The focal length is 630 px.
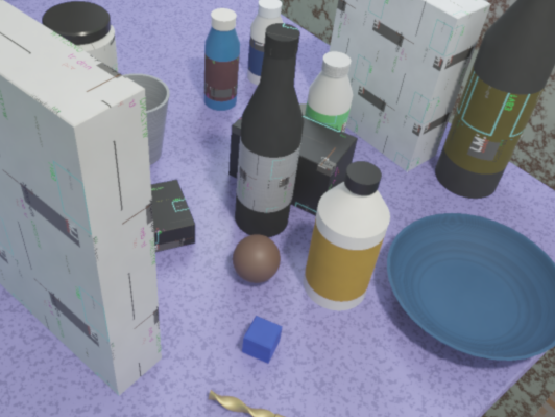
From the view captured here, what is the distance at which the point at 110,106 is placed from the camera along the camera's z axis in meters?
0.347

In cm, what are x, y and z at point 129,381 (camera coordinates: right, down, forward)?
(-12.7, 14.9, 54.4)

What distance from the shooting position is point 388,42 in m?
0.717

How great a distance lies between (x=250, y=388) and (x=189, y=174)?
11.11 inches

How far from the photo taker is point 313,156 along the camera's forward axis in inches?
26.44

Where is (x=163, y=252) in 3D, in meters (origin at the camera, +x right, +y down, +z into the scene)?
(-0.119, 0.046, 0.657)

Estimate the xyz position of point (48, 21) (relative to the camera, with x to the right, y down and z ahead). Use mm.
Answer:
(-250, -204, 683)

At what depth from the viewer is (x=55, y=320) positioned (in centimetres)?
54.7

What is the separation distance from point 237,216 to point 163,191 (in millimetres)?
84

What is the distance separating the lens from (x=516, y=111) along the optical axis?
0.669 metres

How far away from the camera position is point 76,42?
678 mm

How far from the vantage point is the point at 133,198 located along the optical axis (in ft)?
1.338

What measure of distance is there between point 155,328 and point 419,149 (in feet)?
1.310

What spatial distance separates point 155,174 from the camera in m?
0.738

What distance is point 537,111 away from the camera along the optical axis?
994 mm

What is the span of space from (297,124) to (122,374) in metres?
0.271

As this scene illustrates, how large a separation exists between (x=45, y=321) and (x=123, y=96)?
301 millimetres
